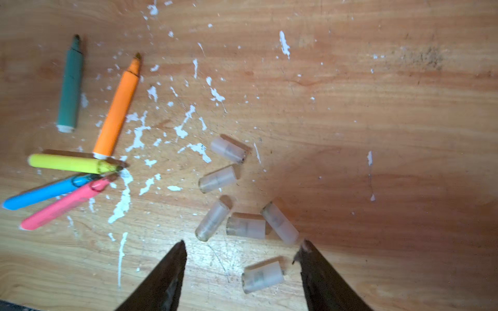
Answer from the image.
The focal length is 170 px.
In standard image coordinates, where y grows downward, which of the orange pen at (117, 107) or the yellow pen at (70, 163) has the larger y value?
the yellow pen
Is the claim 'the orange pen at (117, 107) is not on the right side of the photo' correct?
yes
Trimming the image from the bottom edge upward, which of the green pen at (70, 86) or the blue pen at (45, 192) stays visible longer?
the green pen
